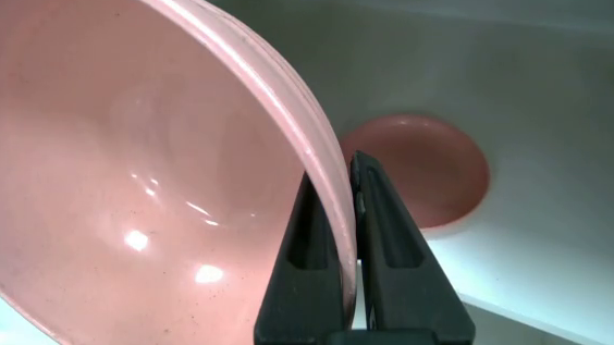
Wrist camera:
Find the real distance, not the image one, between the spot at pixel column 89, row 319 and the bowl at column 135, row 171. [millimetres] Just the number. 62
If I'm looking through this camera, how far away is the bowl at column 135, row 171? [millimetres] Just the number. 156
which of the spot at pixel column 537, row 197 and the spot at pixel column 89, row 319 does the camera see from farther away spot at pixel column 537, row 197
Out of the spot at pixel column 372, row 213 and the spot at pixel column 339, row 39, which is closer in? spot at pixel column 372, row 213
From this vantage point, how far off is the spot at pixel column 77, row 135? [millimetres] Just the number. 145
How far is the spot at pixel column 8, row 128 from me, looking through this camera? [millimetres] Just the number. 132
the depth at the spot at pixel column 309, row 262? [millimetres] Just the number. 80
